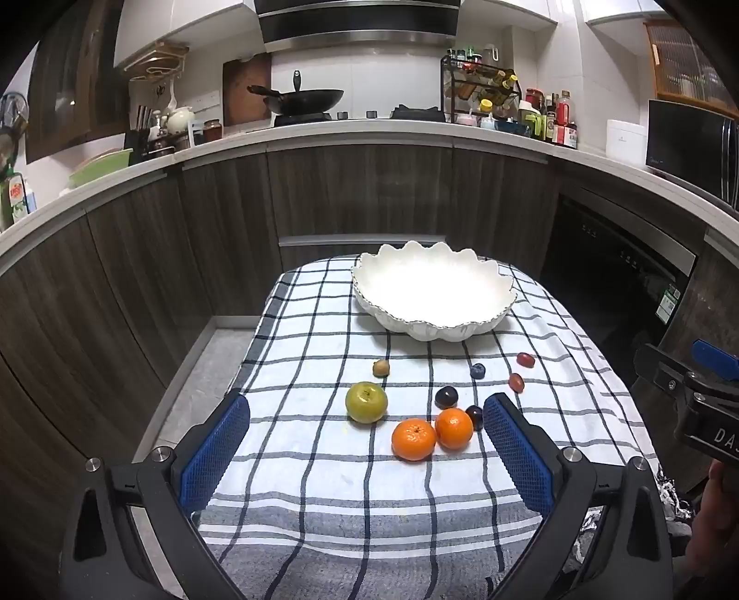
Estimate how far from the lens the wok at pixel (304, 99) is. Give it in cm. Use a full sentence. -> Relative to the camera, the wok at pixel (304, 99) sits at a depth of 79.8 centimetres.
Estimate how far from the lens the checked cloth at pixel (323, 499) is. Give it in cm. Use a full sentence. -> Relative to the camera, the checked cloth at pixel (323, 499) sits at a depth of 23.4 centimetres.
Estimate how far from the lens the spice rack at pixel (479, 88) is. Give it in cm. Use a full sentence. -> Relative to the camera, the spice rack at pixel (479, 88) sits at a depth of 88.5 centimetres.
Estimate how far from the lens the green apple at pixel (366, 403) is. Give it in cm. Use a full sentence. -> Relative to the camera, the green apple at pixel (366, 403) sits at a depth of 29.2 centimetres.
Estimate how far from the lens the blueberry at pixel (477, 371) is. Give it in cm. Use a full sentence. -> Relative to the camera, the blueberry at pixel (477, 371) sits at a depth of 36.0 centimetres.
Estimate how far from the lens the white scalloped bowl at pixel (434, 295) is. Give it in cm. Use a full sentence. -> Relative to the camera, the white scalloped bowl at pixel (434, 295) sits at a depth of 53.0 centimetres.
